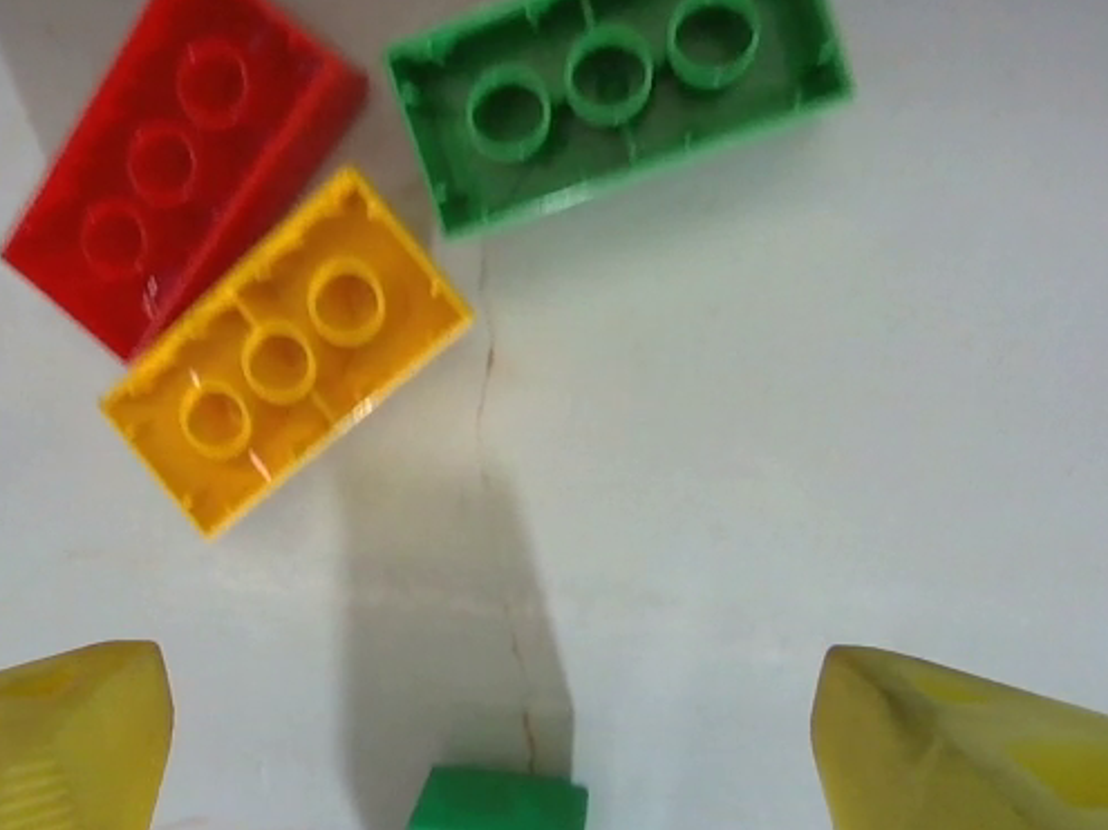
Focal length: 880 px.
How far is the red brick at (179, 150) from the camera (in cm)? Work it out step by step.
Physical size: about 6.4 cm
Opposite edges: (61, 307), (284, 12)
Size in pixels = sqrt((284 - 61)^2 + (307 - 12)^2) = 370 px
Depth = focal length * physical size / size in pixels = 880 * 6.4 / 370 = 15.2 cm
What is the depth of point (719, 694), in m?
0.166
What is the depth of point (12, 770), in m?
0.066
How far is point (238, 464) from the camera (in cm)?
15.5
